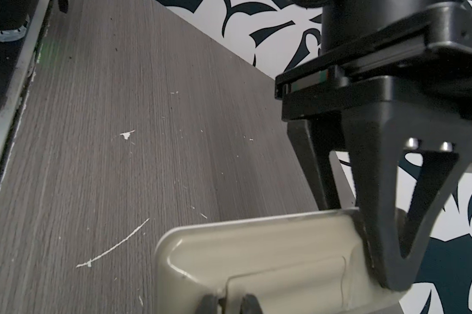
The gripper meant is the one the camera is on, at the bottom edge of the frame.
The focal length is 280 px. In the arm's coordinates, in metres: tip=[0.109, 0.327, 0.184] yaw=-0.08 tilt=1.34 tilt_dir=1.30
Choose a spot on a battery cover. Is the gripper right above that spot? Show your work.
Battery cover: pixel (287, 281)
Going straight down, the gripper lands at: (228, 308)
Gap right in the picture ≈ 0.015 m
Gap up in the picture ≈ 0.008 m
Picture right, in the arm's axes = (cos(yaw), sin(yaw)) = (cos(-0.08), sin(-0.08)) = (0.997, -0.080)
Picture up, in the arm's axes = (-sin(yaw), cos(yaw)) = (0.080, 0.997)
Move = gap right · picture right + gap up · picture up = 0.015 · (0.997, -0.080) + 0.008 · (0.080, 0.997) = (0.016, 0.007) m
Goal = tip + move = (0.109, 0.327) + (0.016, 0.007) = (0.125, 0.334) m
Distance to move = √(0.016² + 0.007²) = 0.017 m
Lined up (within 0.02 m)? 0.017 < 0.02, so yes
